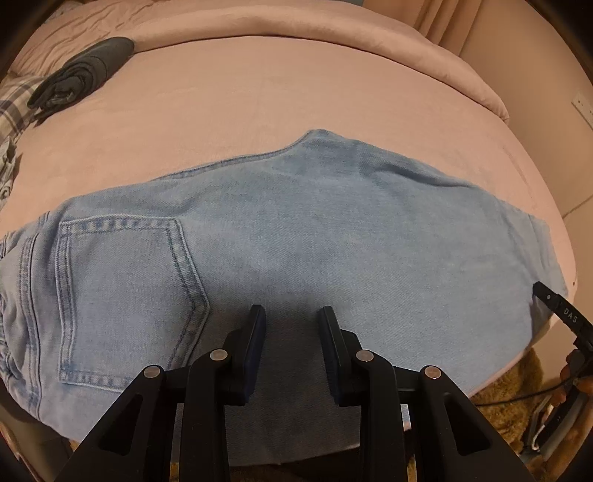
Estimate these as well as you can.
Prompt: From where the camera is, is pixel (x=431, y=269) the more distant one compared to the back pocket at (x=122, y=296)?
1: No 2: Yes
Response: 2

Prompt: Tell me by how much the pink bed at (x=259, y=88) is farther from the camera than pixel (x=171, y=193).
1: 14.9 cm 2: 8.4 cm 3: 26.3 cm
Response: 2

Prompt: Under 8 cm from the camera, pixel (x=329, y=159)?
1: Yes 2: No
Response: 2

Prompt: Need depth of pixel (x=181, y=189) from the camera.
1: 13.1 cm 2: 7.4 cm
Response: 1

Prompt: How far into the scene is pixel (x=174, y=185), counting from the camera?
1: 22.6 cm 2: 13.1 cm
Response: 2

